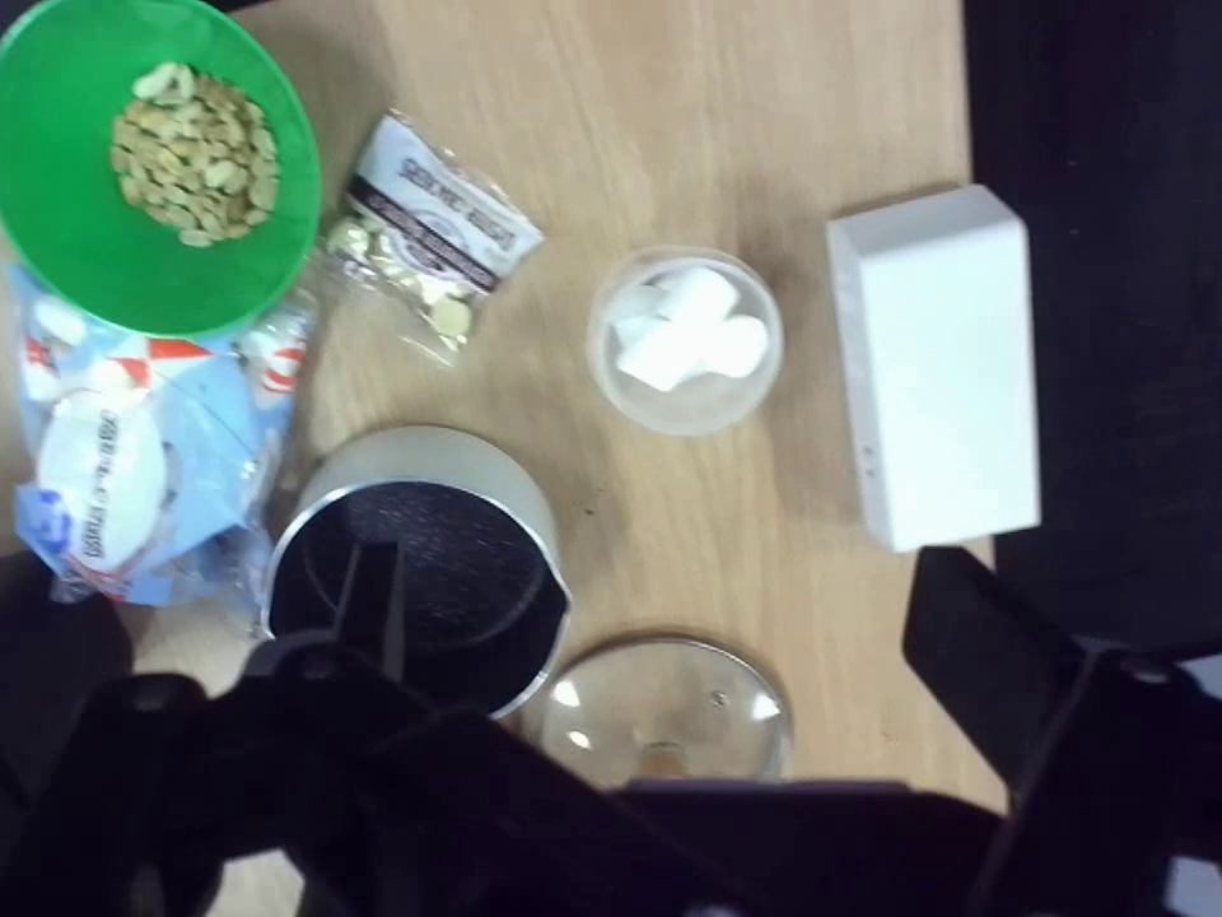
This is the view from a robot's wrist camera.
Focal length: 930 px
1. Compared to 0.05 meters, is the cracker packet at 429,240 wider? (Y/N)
Y
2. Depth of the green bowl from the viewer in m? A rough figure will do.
Approximately 0.49 meters
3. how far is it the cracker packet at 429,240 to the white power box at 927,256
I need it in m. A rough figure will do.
Approximately 0.25 meters
